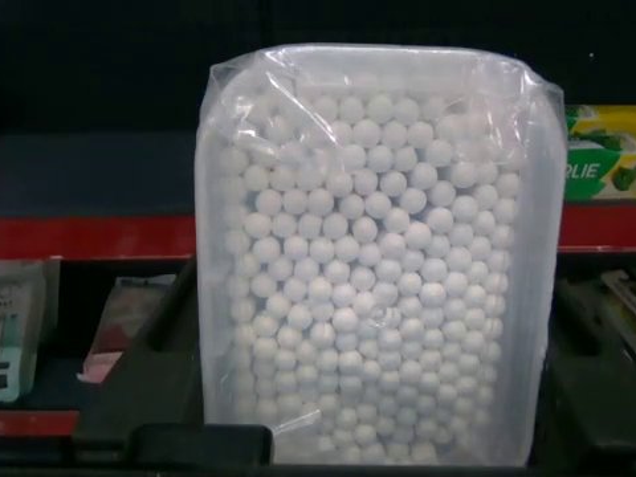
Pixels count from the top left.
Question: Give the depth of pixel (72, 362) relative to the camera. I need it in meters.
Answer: I'd estimate 0.759 m.

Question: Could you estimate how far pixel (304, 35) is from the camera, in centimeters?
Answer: The depth is 56.5 cm.

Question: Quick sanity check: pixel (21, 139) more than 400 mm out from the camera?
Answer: yes

